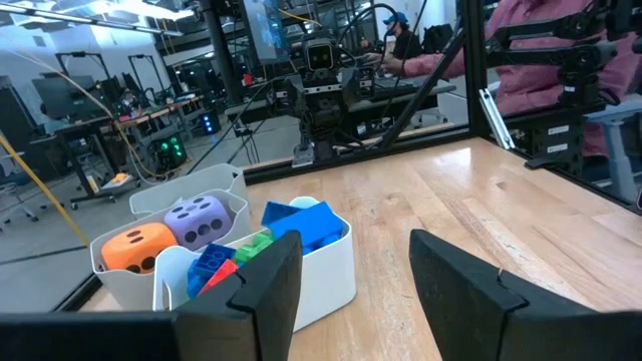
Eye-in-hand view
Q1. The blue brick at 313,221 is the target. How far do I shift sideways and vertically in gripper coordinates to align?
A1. Left by 0.8 inches, down by 3.6 inches.

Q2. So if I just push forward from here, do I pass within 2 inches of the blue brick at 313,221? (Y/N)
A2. N.

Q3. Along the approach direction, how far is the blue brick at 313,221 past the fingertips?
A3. 7.8 inches.

